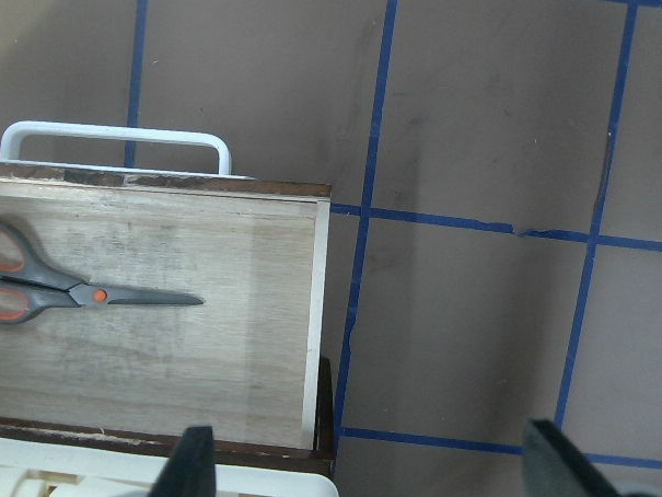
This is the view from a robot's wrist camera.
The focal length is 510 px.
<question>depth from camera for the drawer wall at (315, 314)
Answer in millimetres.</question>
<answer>Looks like 372 millimetres.</answer>
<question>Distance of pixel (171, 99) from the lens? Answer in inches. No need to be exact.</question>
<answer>Pixel (171, 99) sits about 20 inches away.</answer>
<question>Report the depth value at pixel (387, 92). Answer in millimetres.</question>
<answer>Estimated at 503 millimetres.</answer>
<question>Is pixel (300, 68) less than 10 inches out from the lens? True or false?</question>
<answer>false</answer>
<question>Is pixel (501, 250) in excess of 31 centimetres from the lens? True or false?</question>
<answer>true</answer>
